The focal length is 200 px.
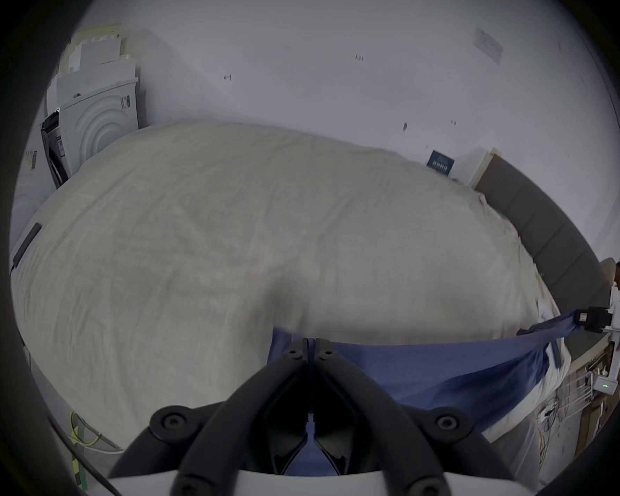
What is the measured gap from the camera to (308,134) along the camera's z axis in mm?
843

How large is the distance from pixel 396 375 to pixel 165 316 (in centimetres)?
27.2

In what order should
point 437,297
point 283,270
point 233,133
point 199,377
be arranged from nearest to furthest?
point 199,377 → point 283,270 → point 437,297 → point 233,133

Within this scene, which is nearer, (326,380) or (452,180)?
(326,380)

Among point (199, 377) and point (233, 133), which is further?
point (233, 133)

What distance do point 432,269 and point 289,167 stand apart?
0.431 meters

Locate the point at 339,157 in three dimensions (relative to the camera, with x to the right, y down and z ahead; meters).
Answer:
(0.106, -0.327, 0.664)

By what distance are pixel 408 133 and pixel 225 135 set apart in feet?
3.002

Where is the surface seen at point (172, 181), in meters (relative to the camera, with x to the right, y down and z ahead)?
(-0.327, -0.162, 0.382)

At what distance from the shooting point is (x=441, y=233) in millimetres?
449

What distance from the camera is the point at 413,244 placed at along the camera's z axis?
1.283ft

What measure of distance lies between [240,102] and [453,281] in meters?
1.189

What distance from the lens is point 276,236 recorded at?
32.2 cm

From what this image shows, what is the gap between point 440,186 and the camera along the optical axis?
72.9cm

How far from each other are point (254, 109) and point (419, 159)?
3.170 feet

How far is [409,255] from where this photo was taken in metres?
0.362

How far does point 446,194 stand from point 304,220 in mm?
672

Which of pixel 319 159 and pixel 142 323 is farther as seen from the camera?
pixel 319 159

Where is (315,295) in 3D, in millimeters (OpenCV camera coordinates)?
(7, 65, 262)

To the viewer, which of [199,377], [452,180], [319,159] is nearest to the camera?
[199,377]

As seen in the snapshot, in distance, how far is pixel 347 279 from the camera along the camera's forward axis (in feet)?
0.965

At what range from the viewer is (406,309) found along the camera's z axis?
0.278 meters

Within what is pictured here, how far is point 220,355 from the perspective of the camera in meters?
0.183
